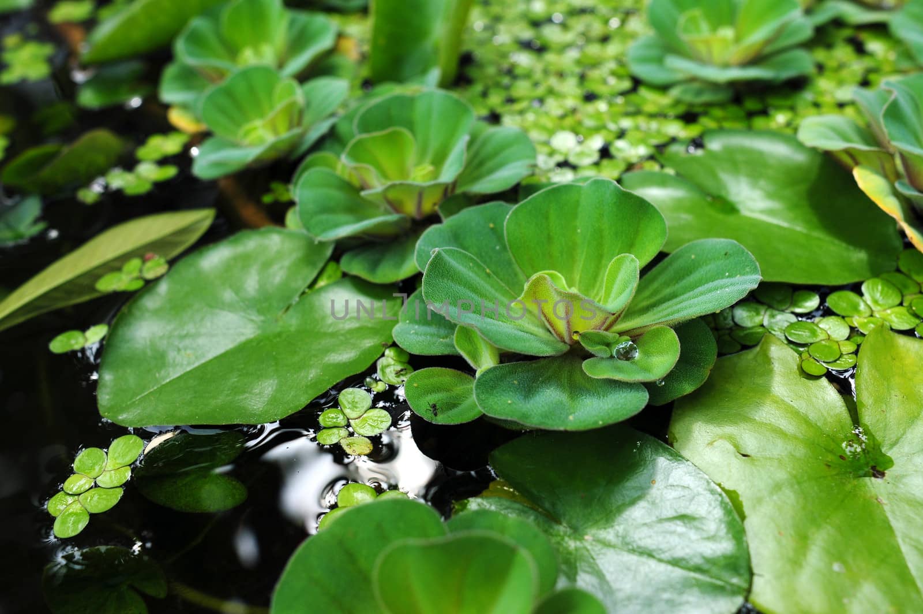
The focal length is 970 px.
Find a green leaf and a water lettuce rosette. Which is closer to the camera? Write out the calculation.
Green leaf: at (239, 337), depth ~ 28.1 cm
Water lettuce rosette: at (566, 310), depth ~ 23.9 cm
Compare the depths: 23.9 < 28.1
Closer: water lettuce rosette
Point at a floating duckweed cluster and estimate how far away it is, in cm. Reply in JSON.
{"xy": [93, 484], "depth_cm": 25.3}
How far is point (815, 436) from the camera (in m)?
0.24
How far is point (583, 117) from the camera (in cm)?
35.9
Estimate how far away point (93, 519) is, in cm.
24.7
